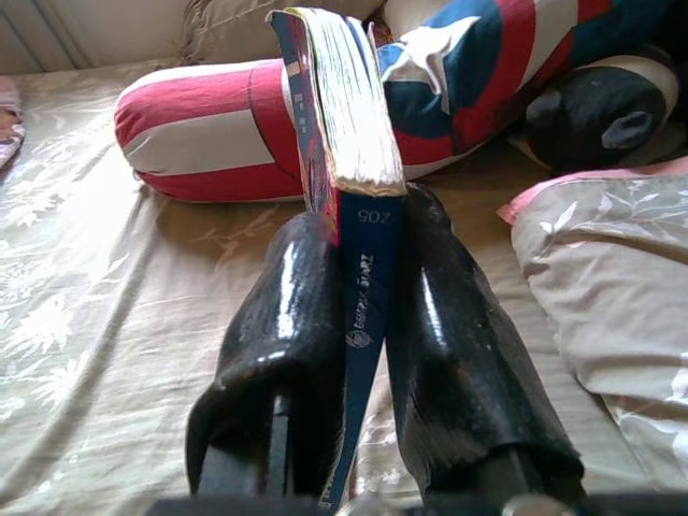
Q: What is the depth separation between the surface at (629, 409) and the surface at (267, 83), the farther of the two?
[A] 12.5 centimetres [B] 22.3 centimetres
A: B
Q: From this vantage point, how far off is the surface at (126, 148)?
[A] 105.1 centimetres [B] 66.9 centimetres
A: B
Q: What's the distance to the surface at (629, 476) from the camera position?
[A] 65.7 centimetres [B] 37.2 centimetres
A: B
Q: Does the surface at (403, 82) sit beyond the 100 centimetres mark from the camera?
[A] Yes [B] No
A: B
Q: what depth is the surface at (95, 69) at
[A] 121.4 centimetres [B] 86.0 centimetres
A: A
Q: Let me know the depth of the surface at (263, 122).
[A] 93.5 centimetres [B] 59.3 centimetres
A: B
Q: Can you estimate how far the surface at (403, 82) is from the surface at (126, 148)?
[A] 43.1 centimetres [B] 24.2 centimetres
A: A
